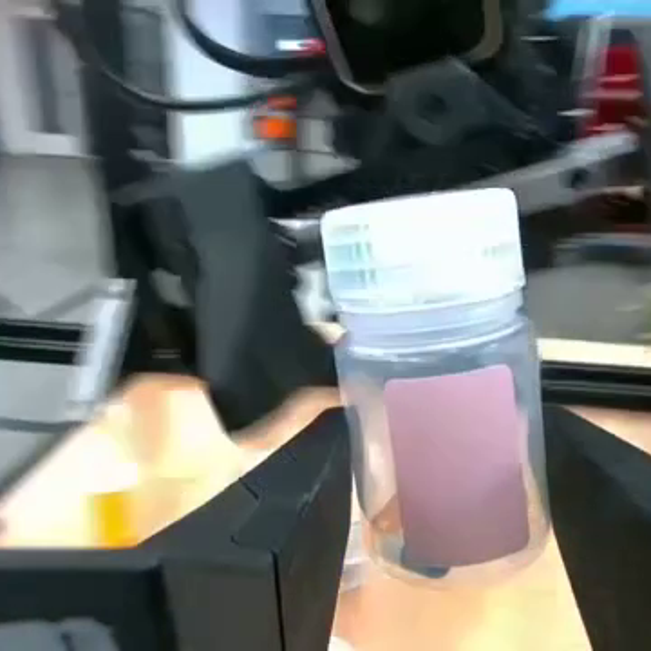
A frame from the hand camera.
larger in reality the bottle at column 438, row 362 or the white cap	bottle
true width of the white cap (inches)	0.7
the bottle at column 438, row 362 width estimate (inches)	1.3
